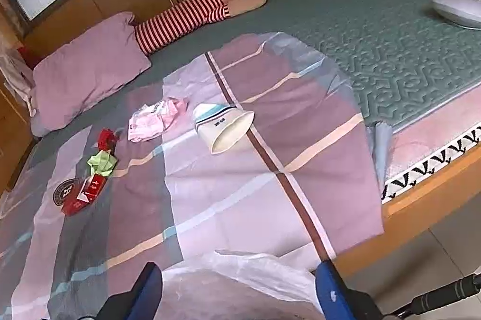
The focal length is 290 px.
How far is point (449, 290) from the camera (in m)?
0.327
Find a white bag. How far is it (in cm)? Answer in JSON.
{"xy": [212, 291], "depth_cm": 27.7}
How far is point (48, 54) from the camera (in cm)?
122.7
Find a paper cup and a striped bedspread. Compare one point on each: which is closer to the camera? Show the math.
Paper cup: pixel (220, 125), depth ≈ 43.1 cm
Striped bedspread: pixel (294, 191), depth ≈ 33.5 cm
Depths: 33.5 < 43.1
Closer to the camera: striped bedspread
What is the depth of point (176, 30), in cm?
106.2
